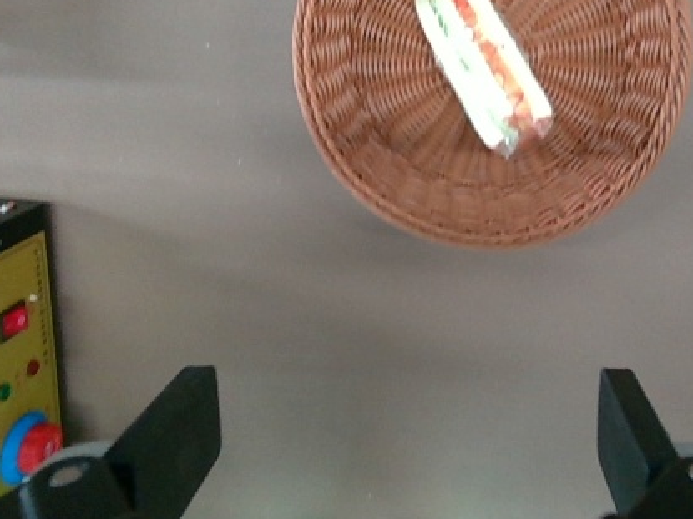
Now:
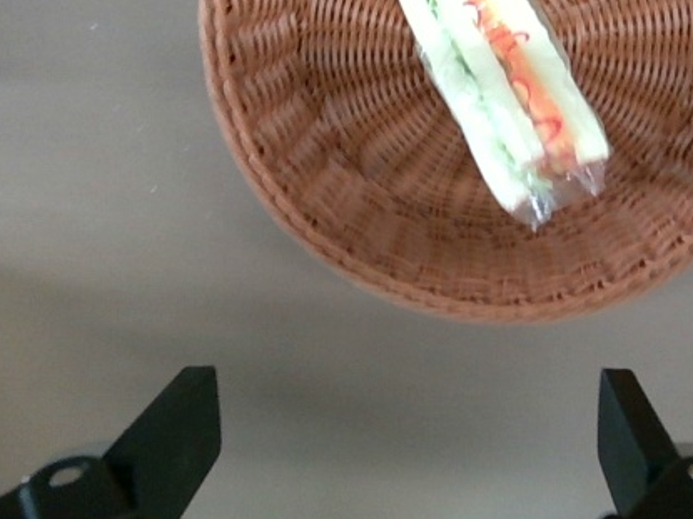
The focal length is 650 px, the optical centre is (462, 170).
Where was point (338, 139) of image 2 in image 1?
[375, 123]
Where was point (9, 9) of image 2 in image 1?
[149, 32]
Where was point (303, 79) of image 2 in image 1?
[353, 80]
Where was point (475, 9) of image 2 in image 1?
[471, 30]
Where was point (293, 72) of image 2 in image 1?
[347, 75]
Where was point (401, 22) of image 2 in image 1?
[422, 42]
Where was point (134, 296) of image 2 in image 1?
[217, 243]
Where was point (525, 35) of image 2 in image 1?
[502, 46]
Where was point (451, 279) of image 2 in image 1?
[453, 219]
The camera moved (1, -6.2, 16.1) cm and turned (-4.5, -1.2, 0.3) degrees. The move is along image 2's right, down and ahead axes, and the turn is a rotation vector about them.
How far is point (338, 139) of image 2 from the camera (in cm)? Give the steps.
Same point in image 1: (375, 123)
Lens distortion: small
Corrected for the turn = (375, 123) rotated by (4.5, 1.2, -0.3) degrees = (388, 72)
Parallax in y = 72 − 139 = -67 px
Pixels from centre = 72 − 170 = -98 px
Depth = (focal length × move down − pixels from centre × move ahead) ÷ parallax = (650 × (-6.2) − (-98) × 16.1) ÷ (-67) = (-4030 − (-1577.8)) ÷ (-67) = -2452.2 ÷ (-67) = 36.6 cm
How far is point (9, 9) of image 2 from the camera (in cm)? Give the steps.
Same point in image 1: (149, 32)
Lens distortion: small
Corrected for the turn = (149, 32) rotated by (4.5, 1.2, -0.3) degrees = (159, -19)
Parallax in x = 159 − 9 = 150 px
Pixels from centre = 159 − 462 = -303 px
Depth = (focal length × move right − pixels from centre × move ahead) ÷ parallax = (650 × 1 − (-303) × 16.1) ÷ 150 = (650 − (-4878.3)) ÷ 150 = 5528.3 ÷ 150 = 36.9 cm
